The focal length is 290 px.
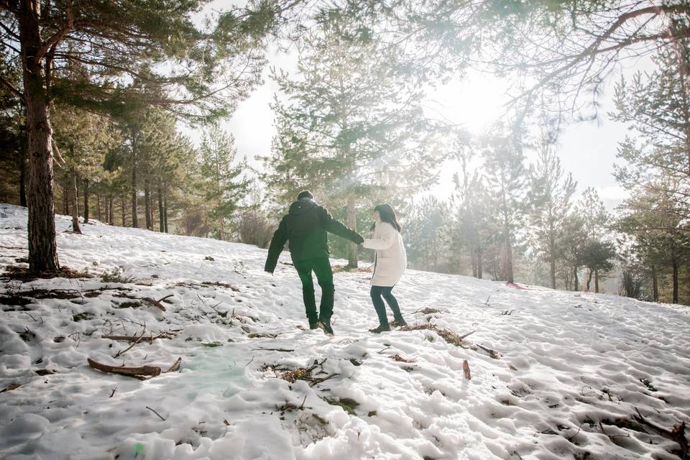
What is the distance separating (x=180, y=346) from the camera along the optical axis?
129 inches

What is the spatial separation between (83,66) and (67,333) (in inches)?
252

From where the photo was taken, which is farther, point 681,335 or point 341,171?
point 341,171

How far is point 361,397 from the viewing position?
227 centimetres

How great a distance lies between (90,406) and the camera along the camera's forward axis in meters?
1.92

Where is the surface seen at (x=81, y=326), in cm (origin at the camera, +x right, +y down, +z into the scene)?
(-305, 112, 331)

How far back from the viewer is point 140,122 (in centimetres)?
611

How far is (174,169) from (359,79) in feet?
52.1

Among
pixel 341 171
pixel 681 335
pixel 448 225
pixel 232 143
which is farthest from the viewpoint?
pixel 448 225

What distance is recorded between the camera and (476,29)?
13.7 feet

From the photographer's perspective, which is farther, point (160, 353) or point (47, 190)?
point (47, 190)

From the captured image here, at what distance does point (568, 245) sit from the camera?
76.6ft

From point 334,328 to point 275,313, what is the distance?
123 centimetres

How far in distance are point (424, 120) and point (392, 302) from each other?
10.4ft

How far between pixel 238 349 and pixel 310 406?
1512 millimetres

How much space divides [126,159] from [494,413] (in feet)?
76.4

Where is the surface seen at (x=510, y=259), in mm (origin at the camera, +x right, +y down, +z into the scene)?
(10512, 1847, 18141)

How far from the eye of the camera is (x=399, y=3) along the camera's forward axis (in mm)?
4000

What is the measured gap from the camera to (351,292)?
7.57m

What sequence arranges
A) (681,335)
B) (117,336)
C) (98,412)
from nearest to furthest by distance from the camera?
(98,412) → (117,336) → (681,335)

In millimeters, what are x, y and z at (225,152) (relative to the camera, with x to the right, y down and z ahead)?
(-9974, -6499, 23828)

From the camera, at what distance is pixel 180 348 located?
10.5 feet
